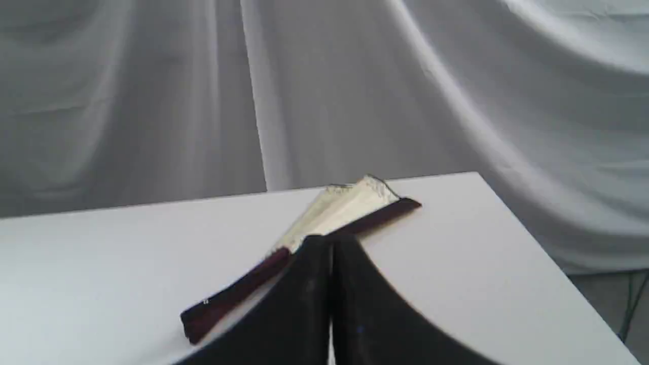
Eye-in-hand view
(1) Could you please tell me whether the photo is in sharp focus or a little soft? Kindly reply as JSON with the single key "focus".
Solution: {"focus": "a little soft"}
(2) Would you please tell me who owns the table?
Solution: The photo can't show that.
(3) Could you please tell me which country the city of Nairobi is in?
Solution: Kenya
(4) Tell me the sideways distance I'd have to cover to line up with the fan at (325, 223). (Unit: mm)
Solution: 1 left
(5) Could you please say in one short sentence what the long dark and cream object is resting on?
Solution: It is resting on the white table.
